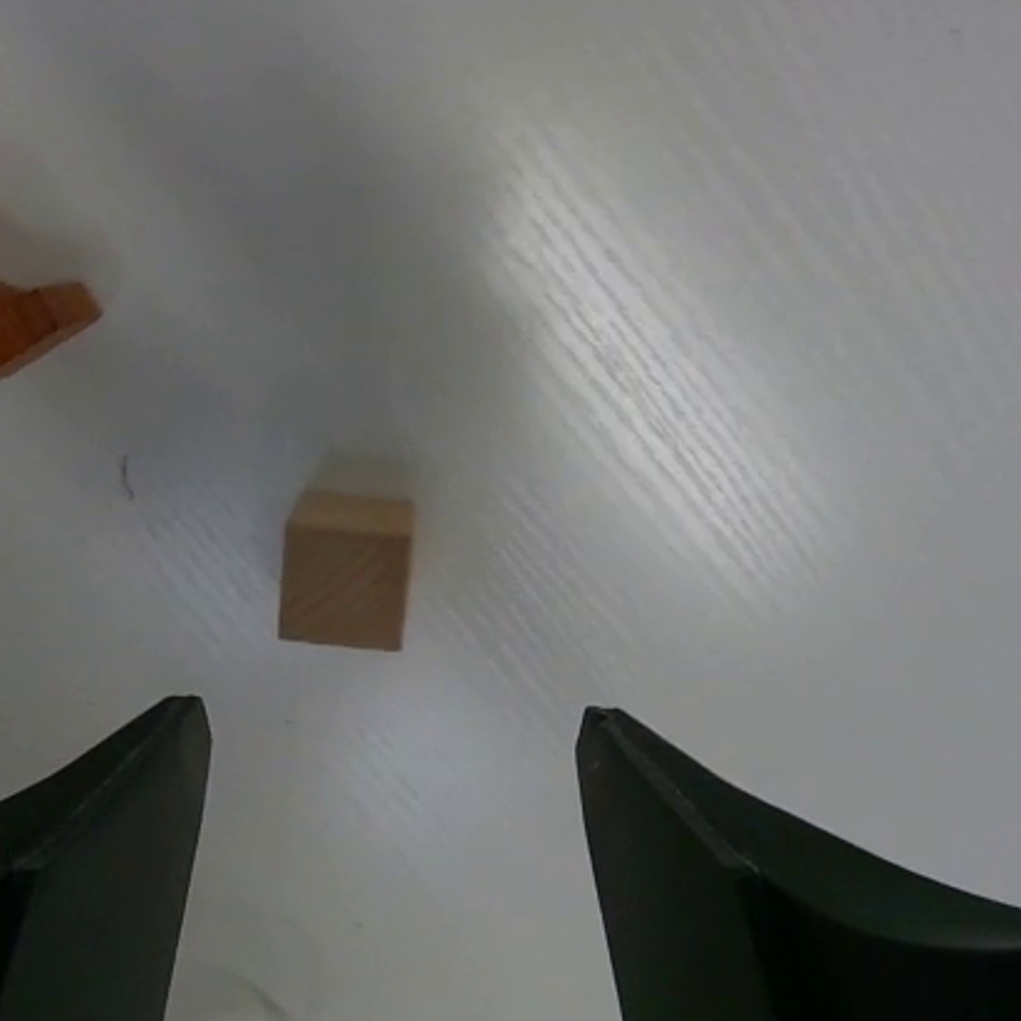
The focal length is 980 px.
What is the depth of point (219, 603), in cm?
26.0
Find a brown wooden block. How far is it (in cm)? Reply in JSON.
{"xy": [348, 543], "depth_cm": 22.3}
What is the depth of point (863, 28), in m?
0.208
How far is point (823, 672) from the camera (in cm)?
26.1
